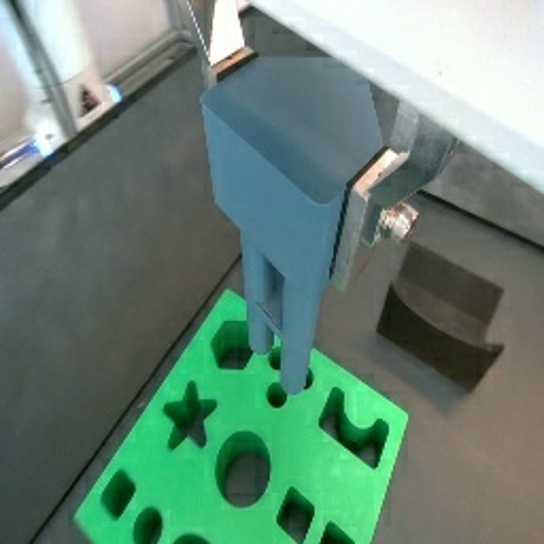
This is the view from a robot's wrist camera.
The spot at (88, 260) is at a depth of 378 millimetres.
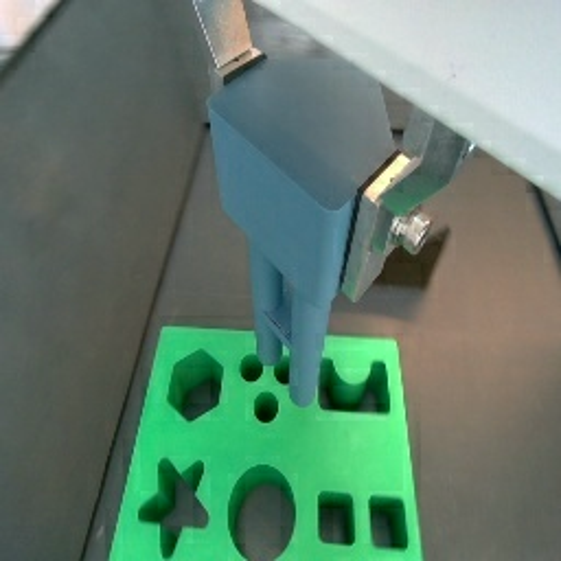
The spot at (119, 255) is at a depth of 389 millimetres.
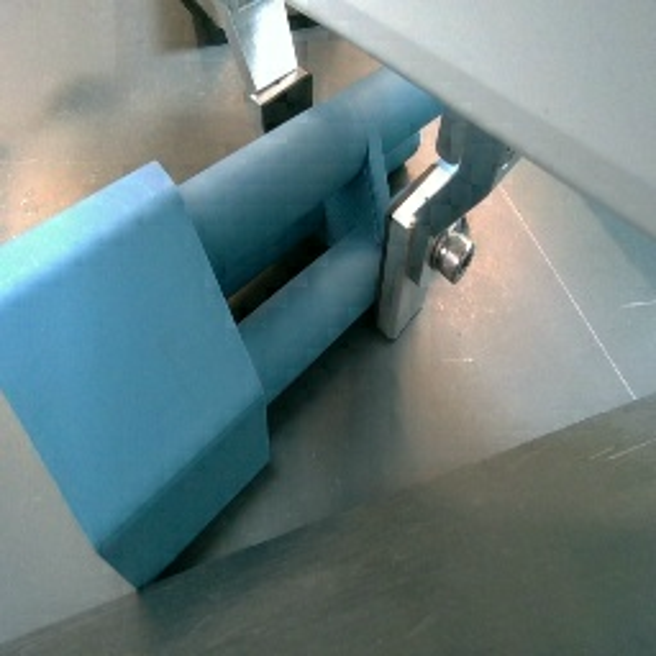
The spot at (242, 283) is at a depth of 135 millimetres.
